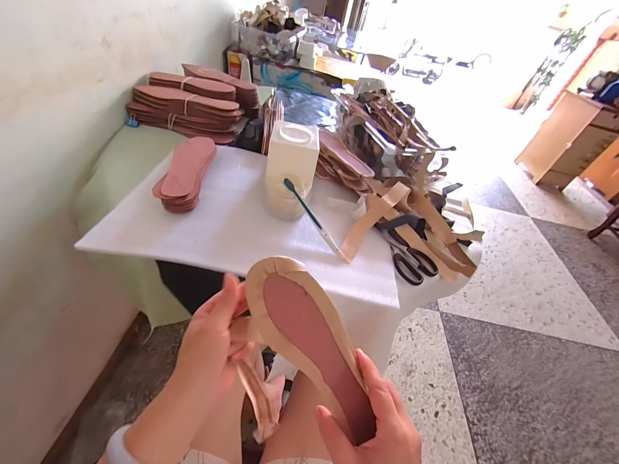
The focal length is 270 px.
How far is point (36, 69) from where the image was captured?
1.573ft

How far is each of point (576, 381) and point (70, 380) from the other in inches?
72.86

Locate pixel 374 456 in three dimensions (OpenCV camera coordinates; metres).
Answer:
(0.055, 0.191, 0.233)

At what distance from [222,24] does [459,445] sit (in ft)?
5.89

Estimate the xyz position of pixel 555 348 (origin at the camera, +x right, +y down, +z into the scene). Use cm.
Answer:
(112.9, 53.5, 126.3)

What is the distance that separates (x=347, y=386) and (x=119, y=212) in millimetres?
449

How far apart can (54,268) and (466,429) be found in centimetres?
132.6

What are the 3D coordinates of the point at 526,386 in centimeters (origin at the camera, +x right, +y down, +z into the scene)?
(88.9, 63.3, 112.5)

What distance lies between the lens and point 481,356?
3.894 feet

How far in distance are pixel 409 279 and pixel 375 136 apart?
1.175 ft

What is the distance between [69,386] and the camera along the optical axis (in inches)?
28.60

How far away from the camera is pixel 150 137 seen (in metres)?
0.69

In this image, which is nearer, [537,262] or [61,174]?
[61,174]

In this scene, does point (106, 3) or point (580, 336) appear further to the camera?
point (580, 336)

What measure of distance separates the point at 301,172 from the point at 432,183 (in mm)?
430

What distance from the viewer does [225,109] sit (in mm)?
703

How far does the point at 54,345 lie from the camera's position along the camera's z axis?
642mm

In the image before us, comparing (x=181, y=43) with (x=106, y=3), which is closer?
(x=106, y=3)

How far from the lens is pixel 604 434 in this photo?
3.440ft

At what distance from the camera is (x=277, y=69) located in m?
1.21

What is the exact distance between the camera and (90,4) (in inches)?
21.73

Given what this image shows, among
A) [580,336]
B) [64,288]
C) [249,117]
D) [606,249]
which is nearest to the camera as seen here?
[64,288]

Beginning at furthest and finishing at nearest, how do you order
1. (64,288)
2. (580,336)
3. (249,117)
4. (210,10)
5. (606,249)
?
(606,249), (580,336), (210,10), (249,117), (64,288)
